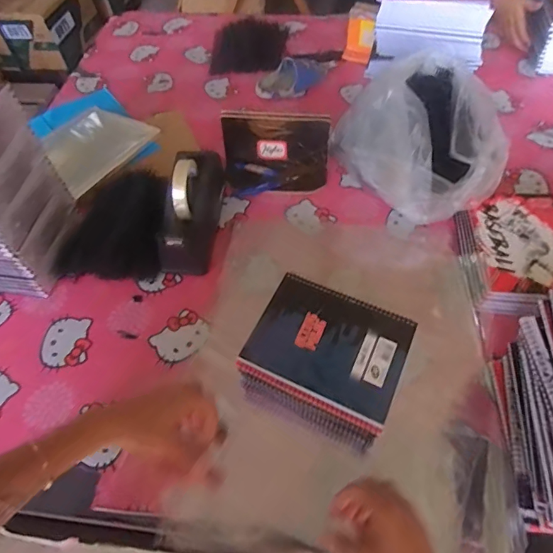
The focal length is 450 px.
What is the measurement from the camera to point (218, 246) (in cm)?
77.8

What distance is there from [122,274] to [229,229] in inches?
7.76

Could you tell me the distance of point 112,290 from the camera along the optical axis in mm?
737

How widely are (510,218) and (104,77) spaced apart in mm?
987

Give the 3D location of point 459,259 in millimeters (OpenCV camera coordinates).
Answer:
(295, -30, 719)

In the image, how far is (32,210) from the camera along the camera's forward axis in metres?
0.658

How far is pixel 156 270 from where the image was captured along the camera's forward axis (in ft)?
2.440

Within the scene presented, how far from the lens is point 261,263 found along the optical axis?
0.761 metres

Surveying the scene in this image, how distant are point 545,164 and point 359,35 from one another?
0.539 m

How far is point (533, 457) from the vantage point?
0.523 meters

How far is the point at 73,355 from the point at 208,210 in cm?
30.5

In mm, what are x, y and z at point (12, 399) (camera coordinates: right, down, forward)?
(-369, 169, 647)

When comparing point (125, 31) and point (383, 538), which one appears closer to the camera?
point (383, 538)

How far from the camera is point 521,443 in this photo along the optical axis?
0.550 meters

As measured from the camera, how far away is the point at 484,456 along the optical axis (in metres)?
0.565

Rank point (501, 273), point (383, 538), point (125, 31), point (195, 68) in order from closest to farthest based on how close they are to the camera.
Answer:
point (383, 538)
point (501, 273)
point (195, 68)
point (125, 31)

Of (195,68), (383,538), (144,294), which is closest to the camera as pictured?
(383,538)

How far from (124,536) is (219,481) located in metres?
0.125

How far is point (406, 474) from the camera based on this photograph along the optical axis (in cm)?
58.8

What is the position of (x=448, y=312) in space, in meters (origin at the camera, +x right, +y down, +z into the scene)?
(0.258, 0.051, 0.675)

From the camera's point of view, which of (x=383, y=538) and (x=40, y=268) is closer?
(x=383, y=538)

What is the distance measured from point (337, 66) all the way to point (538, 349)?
86.5cm

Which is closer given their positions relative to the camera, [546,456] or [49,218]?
[546,456]
